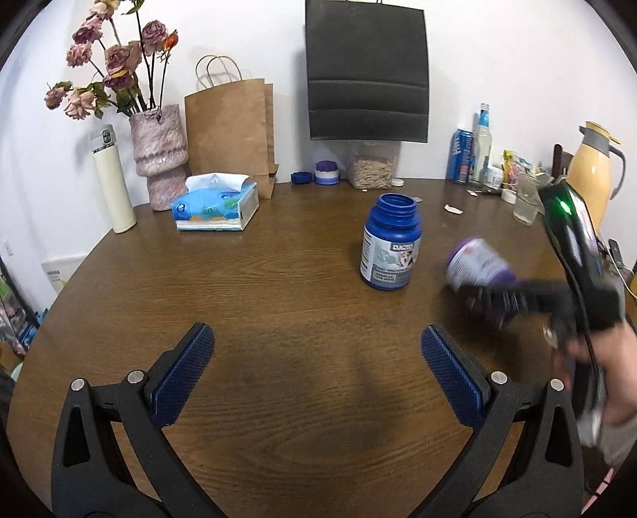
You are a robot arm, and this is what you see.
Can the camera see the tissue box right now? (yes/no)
yes
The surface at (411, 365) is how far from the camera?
roughly 192 millimeters
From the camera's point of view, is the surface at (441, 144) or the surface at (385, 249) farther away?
the surface at (441, 144)
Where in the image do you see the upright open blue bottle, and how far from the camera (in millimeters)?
(391, 247), 240 millimeters
